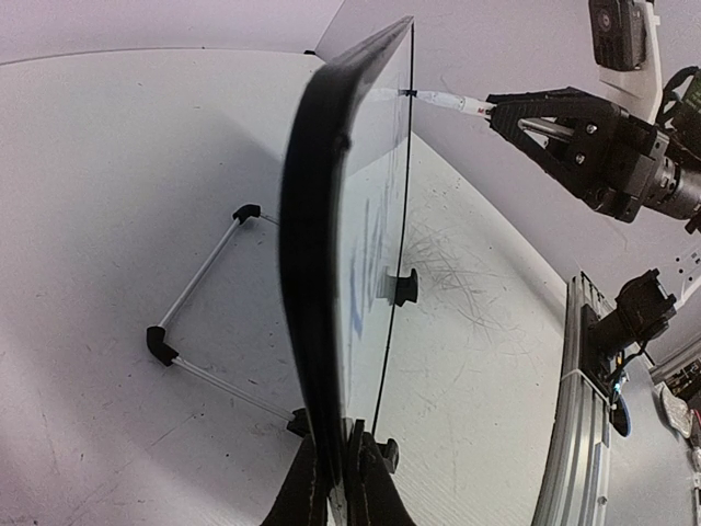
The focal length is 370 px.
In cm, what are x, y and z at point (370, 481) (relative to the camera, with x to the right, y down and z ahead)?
(0.6, 4.6, 6.7)

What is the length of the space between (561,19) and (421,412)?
68.7 centimetres

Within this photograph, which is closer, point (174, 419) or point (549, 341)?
point (174, 419)

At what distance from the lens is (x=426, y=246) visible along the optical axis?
1.432ft

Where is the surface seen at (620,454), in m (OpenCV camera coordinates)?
(0.377, 0.267, 0.355)

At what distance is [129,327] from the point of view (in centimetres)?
20.2

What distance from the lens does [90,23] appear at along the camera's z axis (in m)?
0.358

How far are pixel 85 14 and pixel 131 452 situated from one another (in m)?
0.516

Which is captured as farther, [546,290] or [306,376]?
[546,290]

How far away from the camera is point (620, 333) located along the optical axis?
0.440m

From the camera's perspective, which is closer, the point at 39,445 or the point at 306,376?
the point at 306,376

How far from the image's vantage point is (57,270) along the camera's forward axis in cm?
19.5

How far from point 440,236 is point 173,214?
1.072 feet

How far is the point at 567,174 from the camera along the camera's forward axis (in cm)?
20.8

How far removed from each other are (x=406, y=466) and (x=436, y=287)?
0.203 m

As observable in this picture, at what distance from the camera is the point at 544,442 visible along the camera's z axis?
0.317 meters

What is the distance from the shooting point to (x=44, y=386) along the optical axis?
0.150 metres

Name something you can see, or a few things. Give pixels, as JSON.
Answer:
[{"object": "wire stand", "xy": [199, 274]}]
